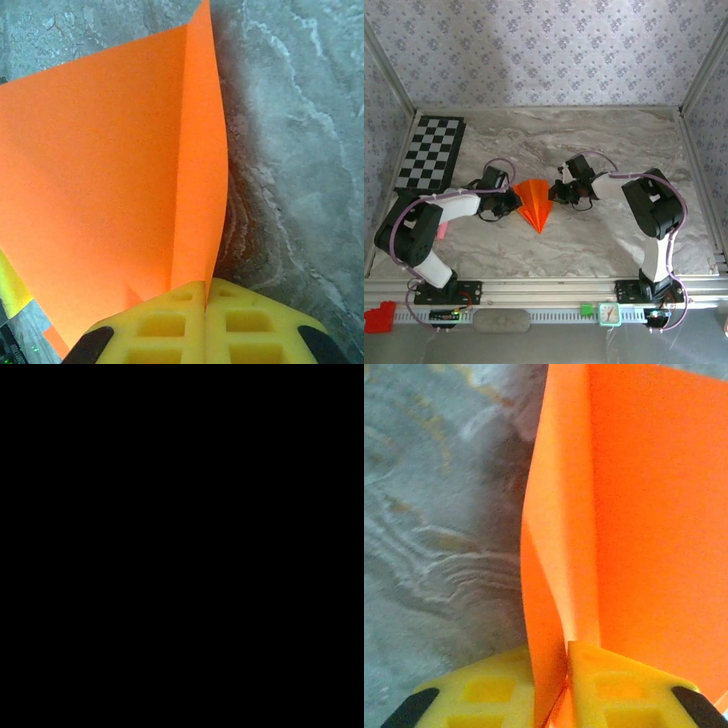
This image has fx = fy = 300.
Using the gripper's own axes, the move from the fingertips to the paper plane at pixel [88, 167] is 4.1 centimetres left, 3.3 centimetres up and 2.6 centimetres forward.
